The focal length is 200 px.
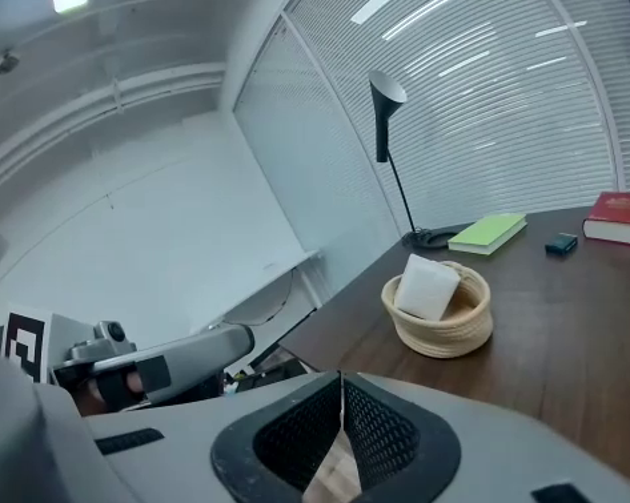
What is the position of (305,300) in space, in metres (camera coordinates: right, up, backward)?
(-0.098, -0.481, -1.959)

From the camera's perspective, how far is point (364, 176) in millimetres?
1133

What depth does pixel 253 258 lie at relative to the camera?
1.831 meters

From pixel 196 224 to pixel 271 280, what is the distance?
83.8 cm

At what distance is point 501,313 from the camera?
24.8 centimetres

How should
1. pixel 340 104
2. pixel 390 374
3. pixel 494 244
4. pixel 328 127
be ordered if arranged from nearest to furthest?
1. pixel 390 374
2. pixel 494 244
3. pixel 340 104
4. pixel 328 127

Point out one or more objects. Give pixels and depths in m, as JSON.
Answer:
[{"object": "basket", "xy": [441, 324], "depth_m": 0.214}]

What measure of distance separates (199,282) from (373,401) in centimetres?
186.0

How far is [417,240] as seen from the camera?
0.757m

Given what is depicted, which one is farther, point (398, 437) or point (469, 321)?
point (469, 321)

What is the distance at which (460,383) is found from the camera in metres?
0.192

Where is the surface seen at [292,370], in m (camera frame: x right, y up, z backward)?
(-0.183, -0.859, -1.319)

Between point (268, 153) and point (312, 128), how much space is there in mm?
610

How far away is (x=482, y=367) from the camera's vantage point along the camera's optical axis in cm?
19.0

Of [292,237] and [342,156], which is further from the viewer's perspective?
[292,237]

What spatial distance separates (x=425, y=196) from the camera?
89.7 centimetres

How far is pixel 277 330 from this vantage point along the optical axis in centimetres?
180.2

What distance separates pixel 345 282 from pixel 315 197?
789mm
